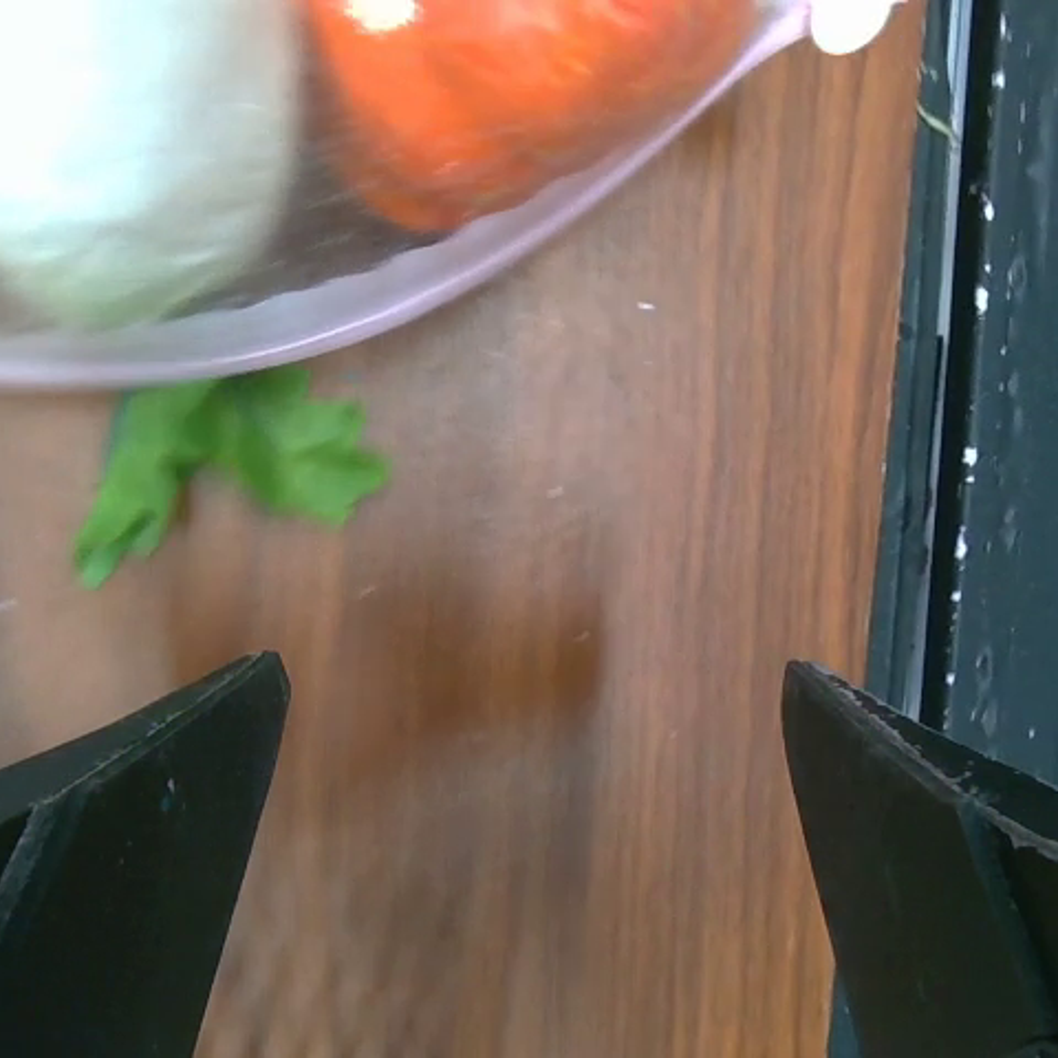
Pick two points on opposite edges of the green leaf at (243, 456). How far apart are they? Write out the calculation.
Actual span ~ 5.5 cm
Opposite edges: (98, 494), (365, 425)
Apparent span = sqrt((365 - 98)**2 + (494 - 425)**2) = 276 px
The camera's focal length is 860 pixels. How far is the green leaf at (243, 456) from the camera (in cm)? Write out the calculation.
Distance = focal length * actual span / apparent span = 860 * 5.5 / 276 = 17.1 cm
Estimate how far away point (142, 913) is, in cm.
9.9
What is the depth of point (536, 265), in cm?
19.4
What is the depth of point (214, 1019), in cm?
18.6
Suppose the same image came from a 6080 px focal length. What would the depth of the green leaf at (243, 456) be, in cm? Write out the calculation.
Distance = focal length * actual span / apparent span = 6080 * 5.5 / 276 = 121.2 cm
